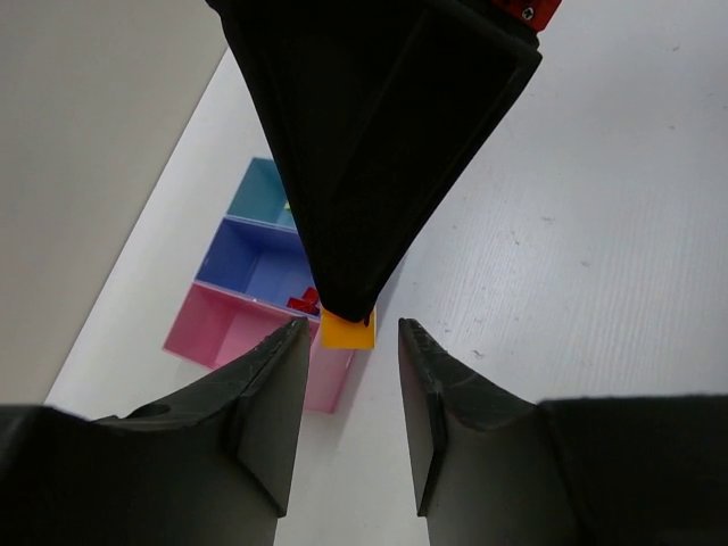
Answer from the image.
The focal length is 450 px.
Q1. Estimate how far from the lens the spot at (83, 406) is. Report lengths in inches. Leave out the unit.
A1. 21.5

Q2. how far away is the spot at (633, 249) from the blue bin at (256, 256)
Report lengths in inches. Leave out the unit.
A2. 14.9

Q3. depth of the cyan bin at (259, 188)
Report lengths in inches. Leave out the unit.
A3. 19.6

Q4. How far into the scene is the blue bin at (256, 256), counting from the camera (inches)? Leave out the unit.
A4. 20.3

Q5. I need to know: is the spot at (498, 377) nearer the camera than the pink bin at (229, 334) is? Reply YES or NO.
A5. YES

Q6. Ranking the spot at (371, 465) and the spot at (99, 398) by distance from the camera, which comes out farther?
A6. spot at (99, 398)

